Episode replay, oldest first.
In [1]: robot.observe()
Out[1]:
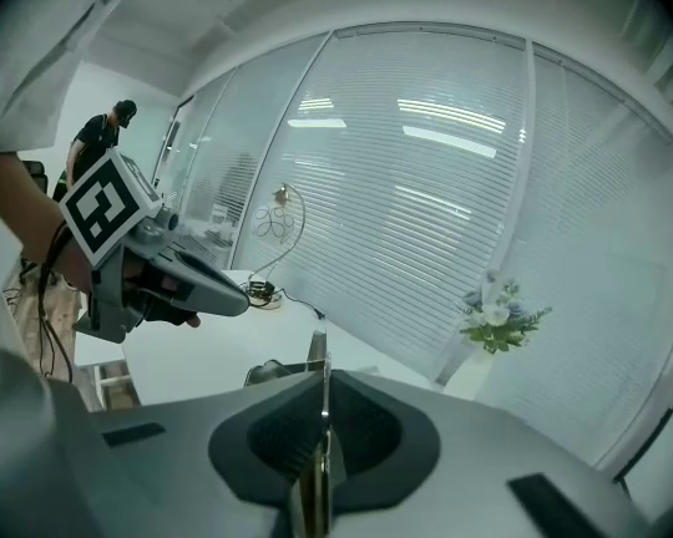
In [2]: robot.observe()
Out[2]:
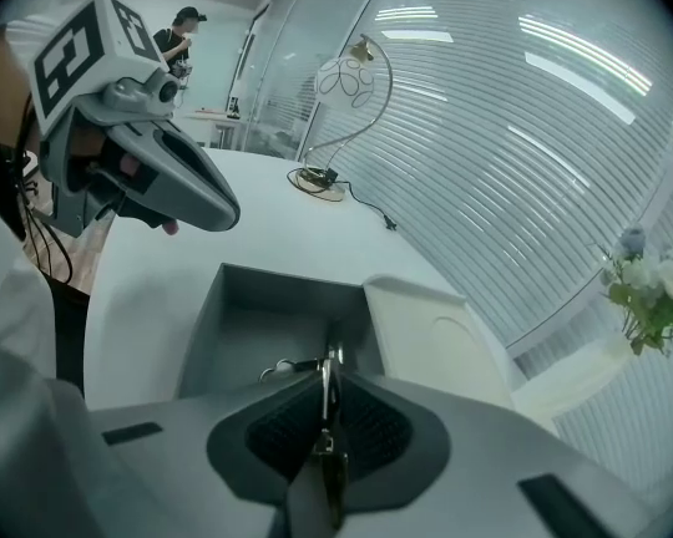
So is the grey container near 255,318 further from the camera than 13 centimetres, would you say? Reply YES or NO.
YES
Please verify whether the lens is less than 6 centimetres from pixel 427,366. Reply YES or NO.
NO
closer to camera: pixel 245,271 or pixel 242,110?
pixel 245,271
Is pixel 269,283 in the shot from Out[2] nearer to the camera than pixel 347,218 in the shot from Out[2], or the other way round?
pixel 269,283 in the shot from Out[2]
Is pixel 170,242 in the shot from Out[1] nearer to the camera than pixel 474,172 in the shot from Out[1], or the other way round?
pixel 170,242 in the shot from Out[1]
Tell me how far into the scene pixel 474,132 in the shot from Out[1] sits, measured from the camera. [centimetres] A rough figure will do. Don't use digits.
forty-eight centimetres
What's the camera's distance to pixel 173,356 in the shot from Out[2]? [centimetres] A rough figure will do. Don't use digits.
twelve centimetres
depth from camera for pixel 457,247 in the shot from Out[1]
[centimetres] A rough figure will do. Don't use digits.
fifty-three centimetres
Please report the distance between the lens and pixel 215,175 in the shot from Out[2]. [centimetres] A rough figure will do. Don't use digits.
twelve centimetres
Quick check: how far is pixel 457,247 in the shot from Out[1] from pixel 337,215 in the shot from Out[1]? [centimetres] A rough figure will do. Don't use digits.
forty-four centimetres
